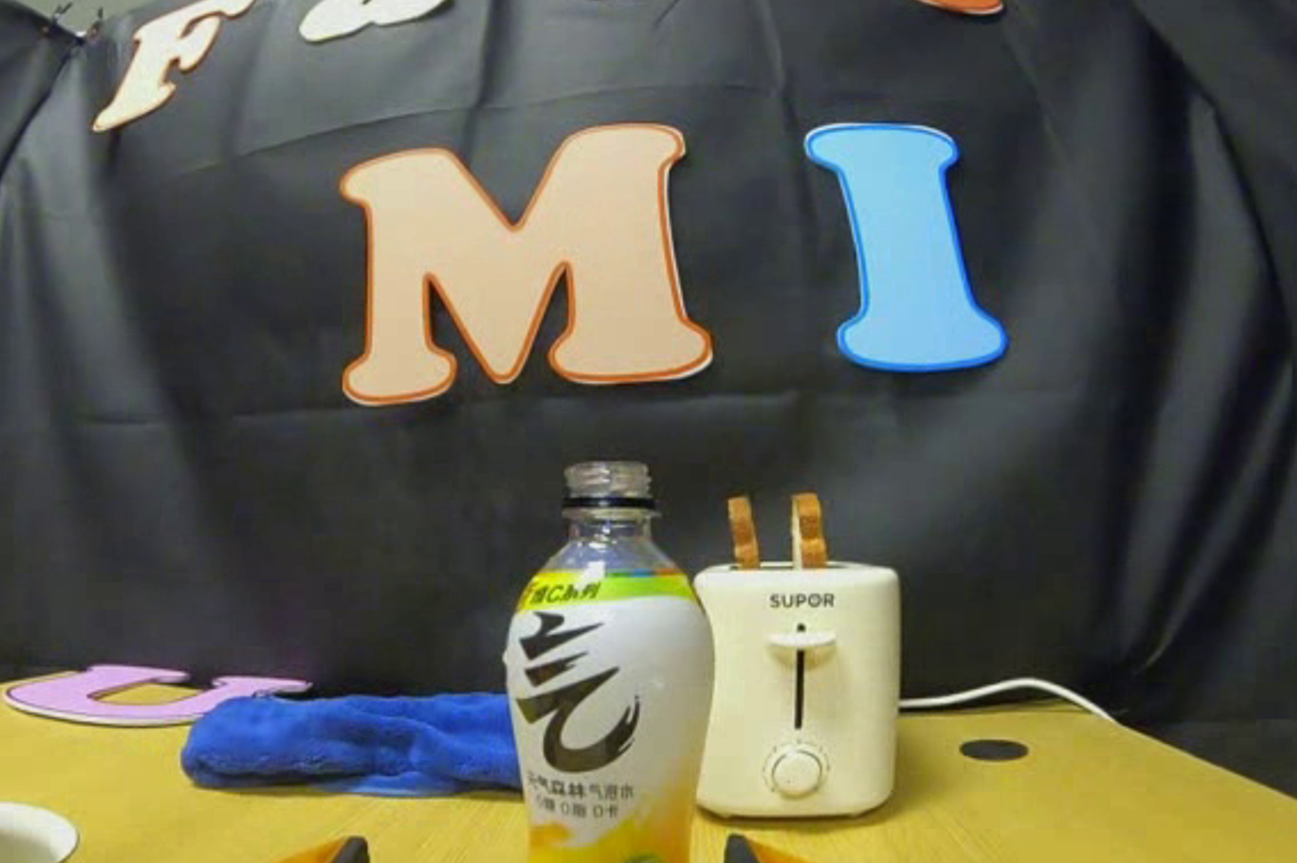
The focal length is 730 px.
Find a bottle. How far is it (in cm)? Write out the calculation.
Pixel: (608, 658)
Opposite edges: (517, 737), (702, 737)
Span in the image = 702 - 517 = 185 px
Physical span ≈ 5.6 cm
Distance from the camera = focal length * physical span / span in the image = 730 * 5.6 / 185 = 22.1 cm
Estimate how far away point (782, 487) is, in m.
0.732
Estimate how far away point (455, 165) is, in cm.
74.8
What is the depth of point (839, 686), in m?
0.413
